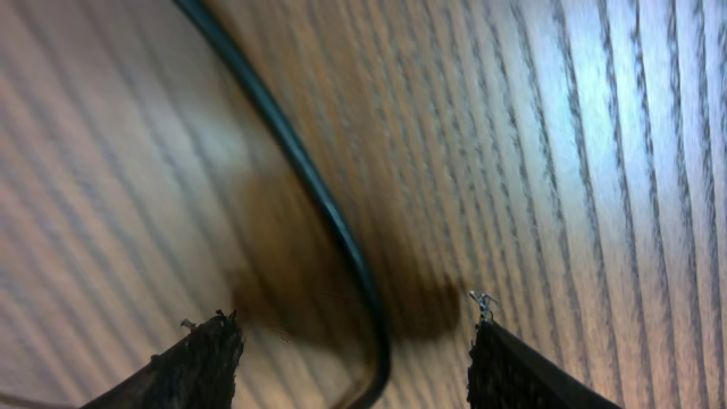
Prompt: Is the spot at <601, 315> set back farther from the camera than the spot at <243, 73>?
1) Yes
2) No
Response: 1

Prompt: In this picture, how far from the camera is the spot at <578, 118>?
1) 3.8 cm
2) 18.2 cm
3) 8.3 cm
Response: 3

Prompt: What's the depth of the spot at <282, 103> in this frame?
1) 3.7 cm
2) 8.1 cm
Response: 2

